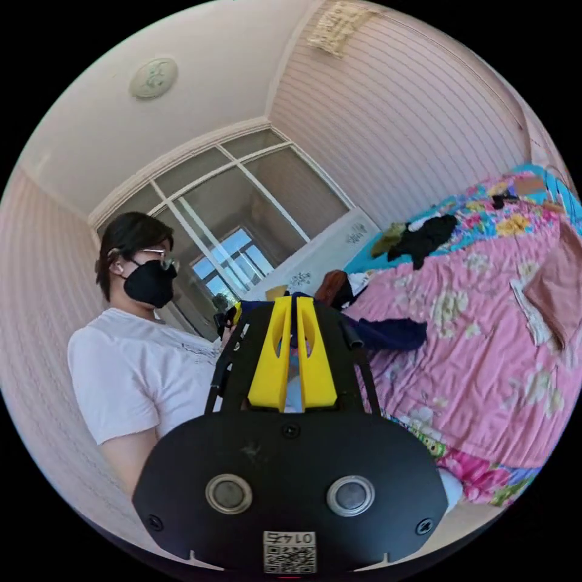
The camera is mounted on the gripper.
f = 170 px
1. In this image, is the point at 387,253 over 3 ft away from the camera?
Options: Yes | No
Yes
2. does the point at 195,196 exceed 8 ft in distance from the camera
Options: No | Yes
No
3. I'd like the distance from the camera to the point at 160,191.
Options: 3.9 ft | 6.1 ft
3.9 ft
